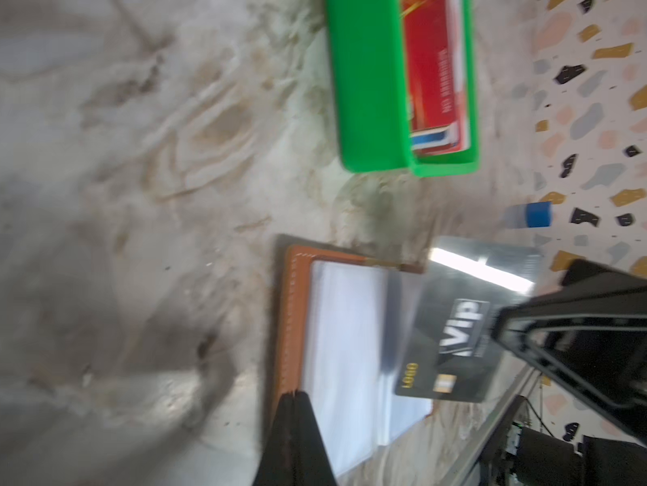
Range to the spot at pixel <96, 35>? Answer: roughly 7.2 cm
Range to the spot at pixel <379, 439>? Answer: roughly 15.6 cm
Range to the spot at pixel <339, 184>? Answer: roughly 14.9 cm
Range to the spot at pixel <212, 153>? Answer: roughly 9.6 cm
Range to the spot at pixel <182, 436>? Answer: roughly 8.5 cm
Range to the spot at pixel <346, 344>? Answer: roughly 13.2 cm
